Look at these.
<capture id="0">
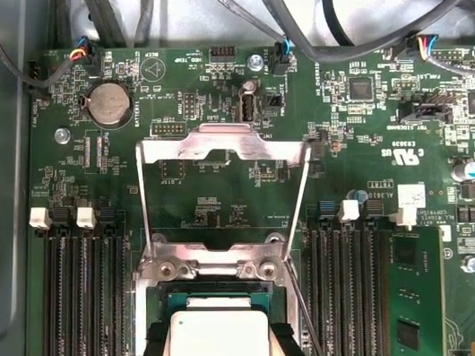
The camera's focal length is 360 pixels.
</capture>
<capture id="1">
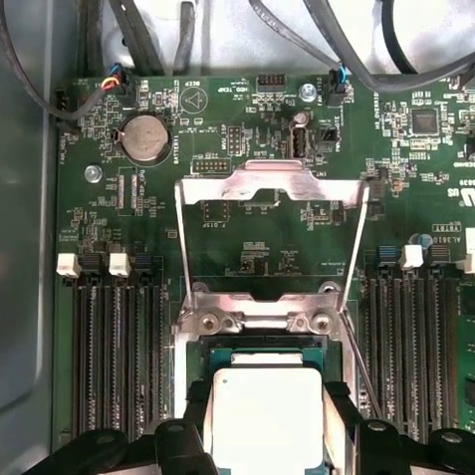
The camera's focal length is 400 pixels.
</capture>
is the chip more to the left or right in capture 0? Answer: right
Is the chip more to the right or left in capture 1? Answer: right
